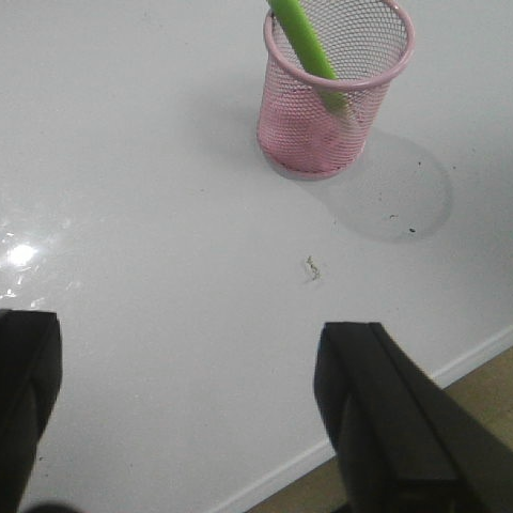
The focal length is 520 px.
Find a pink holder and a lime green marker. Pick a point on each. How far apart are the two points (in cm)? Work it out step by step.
Pink holder: at (315, 138), depth ≈ 34.7 cm
Lime green marker: at (294, 20), depth ≈ 31.3 cm
Gap across the image ≈ 6.7 cm
Depth gap = 34.7 - 31.3 = 3.4 cm
Total distance = √(gap across the image² + depth gap²) = √(6.7² + 3.4²) = 7.5 cm
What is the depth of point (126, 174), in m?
0.390
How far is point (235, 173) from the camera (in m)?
0.387
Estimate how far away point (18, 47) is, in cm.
45.3
